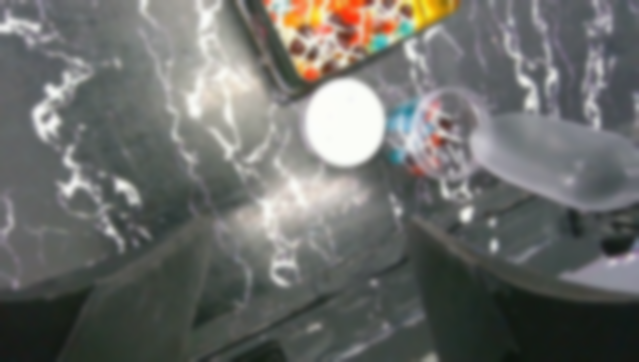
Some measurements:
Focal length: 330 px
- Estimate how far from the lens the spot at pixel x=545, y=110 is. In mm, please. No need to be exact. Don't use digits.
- four hundred two millimetres
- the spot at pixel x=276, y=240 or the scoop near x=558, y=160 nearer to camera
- the scoop near x=558, y=160
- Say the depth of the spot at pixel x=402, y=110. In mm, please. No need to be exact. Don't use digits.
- three hundred twenty-one millimetres
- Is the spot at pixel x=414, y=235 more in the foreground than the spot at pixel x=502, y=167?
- yes
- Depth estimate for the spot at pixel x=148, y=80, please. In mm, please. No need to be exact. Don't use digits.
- two hundred sixty millimetres
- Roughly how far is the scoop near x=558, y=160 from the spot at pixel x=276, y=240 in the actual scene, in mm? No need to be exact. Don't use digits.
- two hundred forty millimetres
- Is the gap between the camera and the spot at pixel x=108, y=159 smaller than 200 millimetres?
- no
